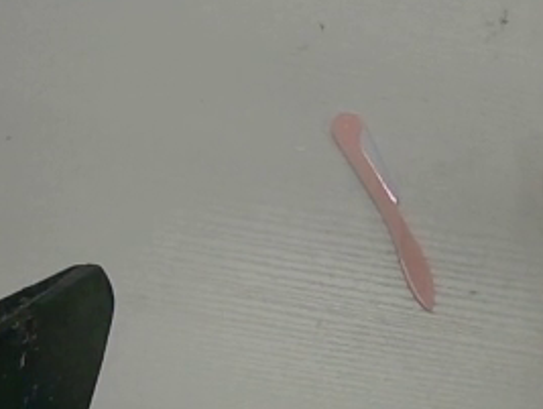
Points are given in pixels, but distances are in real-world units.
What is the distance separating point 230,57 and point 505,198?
6.19 inches

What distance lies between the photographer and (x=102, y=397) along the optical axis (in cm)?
37.9

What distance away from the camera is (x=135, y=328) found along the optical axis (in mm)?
385

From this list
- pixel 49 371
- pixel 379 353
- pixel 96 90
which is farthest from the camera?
pixel 96 90

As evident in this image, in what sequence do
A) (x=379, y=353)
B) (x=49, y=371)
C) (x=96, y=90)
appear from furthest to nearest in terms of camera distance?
(x=96, y=90) → (x=379, y=353) → (x=49, y=371)

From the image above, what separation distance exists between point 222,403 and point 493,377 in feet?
0.410

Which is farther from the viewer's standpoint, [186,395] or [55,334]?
[186,395]

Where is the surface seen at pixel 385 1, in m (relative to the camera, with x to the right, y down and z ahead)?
(0.060, -0.107, 0.413)

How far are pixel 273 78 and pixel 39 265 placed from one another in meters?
0.147

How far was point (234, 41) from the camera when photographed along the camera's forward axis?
1.370 feet

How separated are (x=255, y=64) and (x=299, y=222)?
88 mm

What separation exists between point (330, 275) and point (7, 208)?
163mm

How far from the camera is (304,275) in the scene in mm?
381

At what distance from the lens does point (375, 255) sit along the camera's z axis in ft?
1.244

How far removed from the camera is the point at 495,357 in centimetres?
36.0

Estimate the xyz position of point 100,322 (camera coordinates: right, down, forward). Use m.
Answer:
(-0.031, 0.022, 0.152)

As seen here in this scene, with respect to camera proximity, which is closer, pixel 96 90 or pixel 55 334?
pixel 55 334

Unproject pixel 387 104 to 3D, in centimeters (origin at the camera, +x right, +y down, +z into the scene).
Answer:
(5.9, -5.0, 39.8)

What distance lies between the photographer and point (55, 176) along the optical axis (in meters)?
0.411

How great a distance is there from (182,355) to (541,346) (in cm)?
16.8

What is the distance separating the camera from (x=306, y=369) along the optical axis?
1.214ft

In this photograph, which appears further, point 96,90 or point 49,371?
point 96,90

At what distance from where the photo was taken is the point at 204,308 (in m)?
0.384
